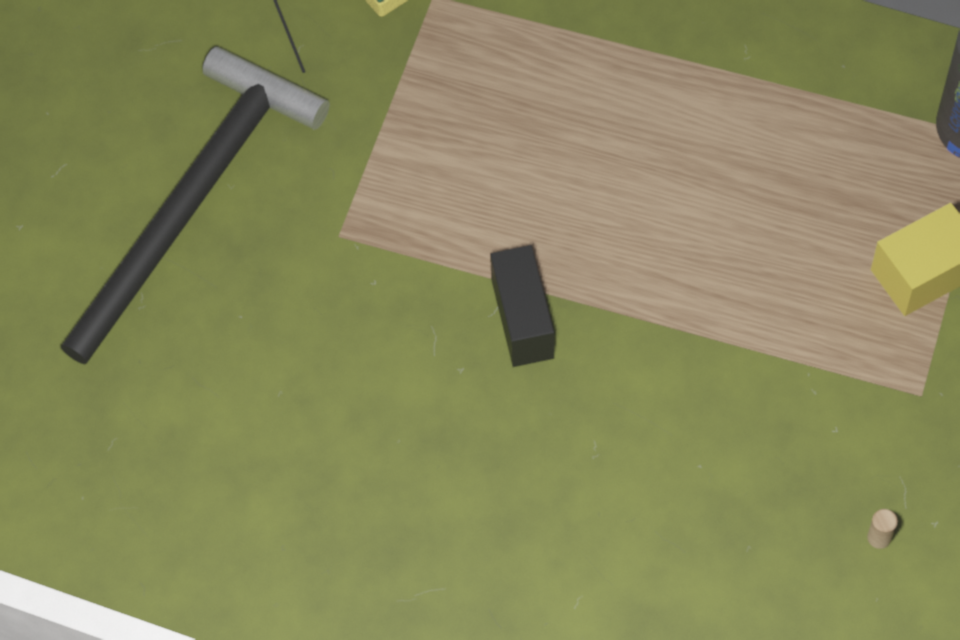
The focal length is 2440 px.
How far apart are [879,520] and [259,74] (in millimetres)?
641

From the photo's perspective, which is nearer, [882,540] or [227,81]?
[882,540]

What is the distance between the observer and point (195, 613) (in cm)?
187.4

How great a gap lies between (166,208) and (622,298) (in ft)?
1.25

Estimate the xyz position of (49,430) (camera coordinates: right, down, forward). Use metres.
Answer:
(-0.343, 0.088, 1.947)

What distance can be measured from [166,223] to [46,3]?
0.27 m

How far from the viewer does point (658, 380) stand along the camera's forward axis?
1.95m

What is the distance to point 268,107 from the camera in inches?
81.07

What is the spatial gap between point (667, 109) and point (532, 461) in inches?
13.45

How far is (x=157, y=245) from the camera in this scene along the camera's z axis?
6.537 feet

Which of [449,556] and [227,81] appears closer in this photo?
[449,556]

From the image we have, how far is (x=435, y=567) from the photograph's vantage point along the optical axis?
188.5 centimetres

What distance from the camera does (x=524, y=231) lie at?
2014 mm

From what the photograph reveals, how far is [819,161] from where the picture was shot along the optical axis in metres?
2.04

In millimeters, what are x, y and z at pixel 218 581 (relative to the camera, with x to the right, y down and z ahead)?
(-202, 202, 1885)

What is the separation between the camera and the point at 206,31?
2111mm
